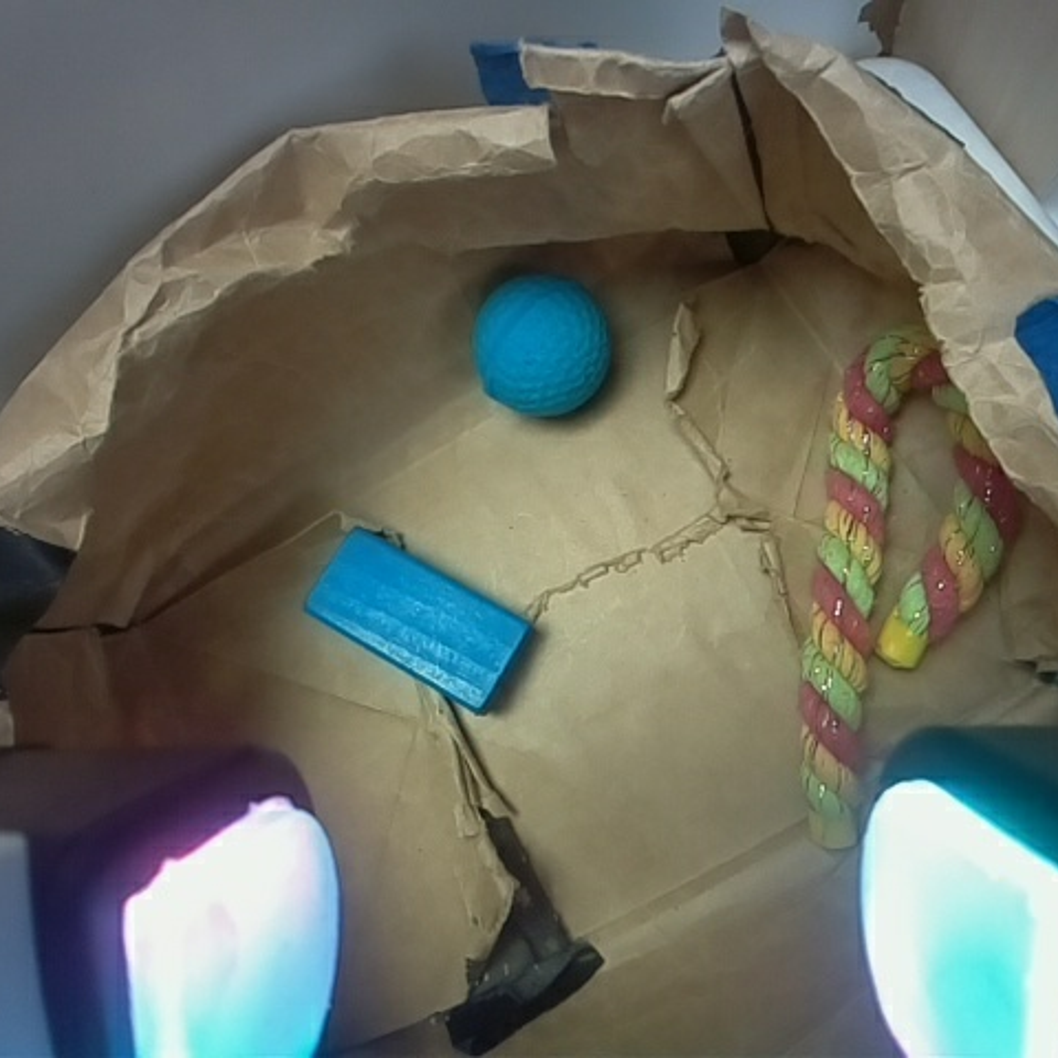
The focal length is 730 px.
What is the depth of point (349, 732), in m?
0.227
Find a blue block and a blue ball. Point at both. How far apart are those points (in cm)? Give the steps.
Blue block: pixel (417, 616), depth: about 21.1 cm
Blue ball: pixel (545, 347), depth: about 20.2 cm
Difference across the image: about 8.5 cm
Depth difference = 21.1 - 20.2 = 0.9 cm
Distance = sqrt(difference across the image^2 + depth difference^2) = sqrt(8.5^2 + 0.9^2) = 8.5 cm
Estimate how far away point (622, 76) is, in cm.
12.8
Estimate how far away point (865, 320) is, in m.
0.216
